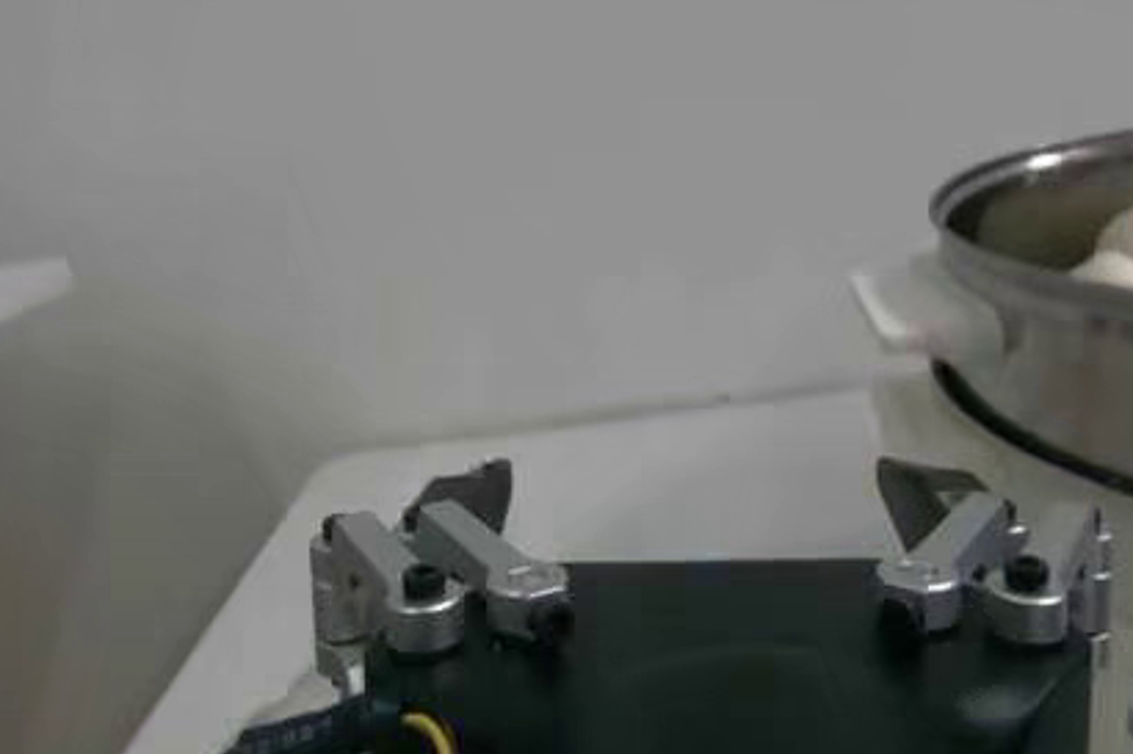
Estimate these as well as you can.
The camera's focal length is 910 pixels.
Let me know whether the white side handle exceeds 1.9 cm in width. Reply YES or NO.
YES.

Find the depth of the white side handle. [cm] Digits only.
34.9

